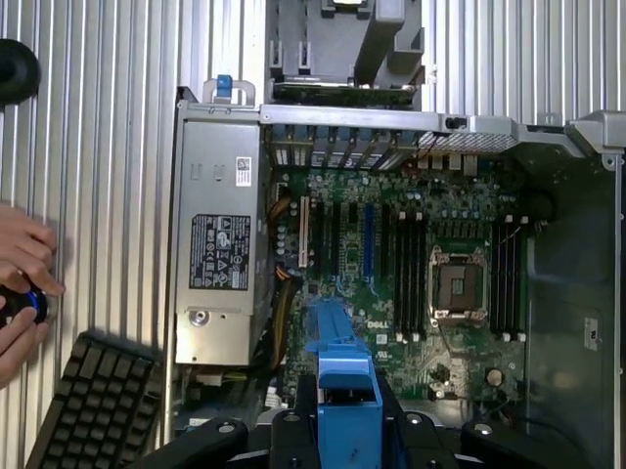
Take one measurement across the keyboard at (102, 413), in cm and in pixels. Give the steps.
Physical size ≈ 12.0 cm
Edge pixels: (54, 395), (149, 432)
Size in the image = sqrt((149 - 54)^2 + (432 - 395)^2) = 102 px
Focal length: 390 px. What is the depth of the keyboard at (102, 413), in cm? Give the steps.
Depth = focal length * physical size / size in the image = 390 * 12.0 / 102 = 45.9 cm
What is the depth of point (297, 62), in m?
0.491
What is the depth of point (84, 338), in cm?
45.9
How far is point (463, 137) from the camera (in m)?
0.361
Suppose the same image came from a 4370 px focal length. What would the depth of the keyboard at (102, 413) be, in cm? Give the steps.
Depth = focal length * physical size / size in the image = 4370 * 12.0 / 102 = 514.1 cm
